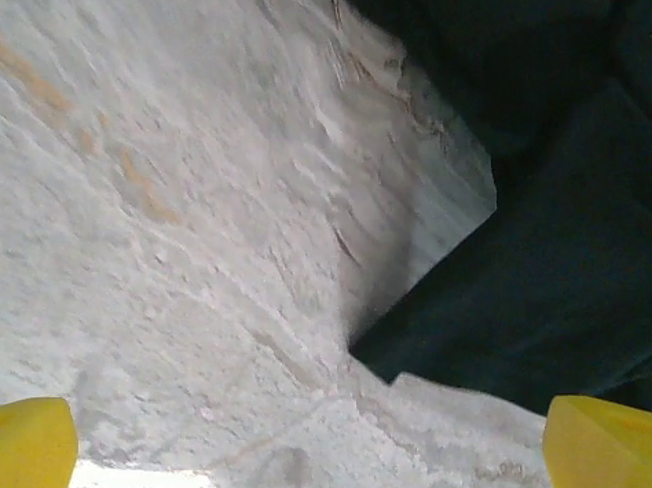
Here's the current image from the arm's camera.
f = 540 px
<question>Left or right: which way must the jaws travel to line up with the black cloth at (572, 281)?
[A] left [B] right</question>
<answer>[B] right</answer>
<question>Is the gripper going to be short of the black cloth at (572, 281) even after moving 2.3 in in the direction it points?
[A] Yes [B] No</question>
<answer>[A] Yes</answer>
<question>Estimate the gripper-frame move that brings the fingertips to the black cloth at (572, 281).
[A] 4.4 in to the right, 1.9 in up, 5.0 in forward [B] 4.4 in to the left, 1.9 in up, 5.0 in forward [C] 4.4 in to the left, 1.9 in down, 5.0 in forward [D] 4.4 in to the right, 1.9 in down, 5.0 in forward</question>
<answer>[D] 4.4 in to the right, 1.9 in down, 5.0 in forward</answer>
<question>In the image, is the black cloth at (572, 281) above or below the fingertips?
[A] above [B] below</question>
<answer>[A] above</answer>
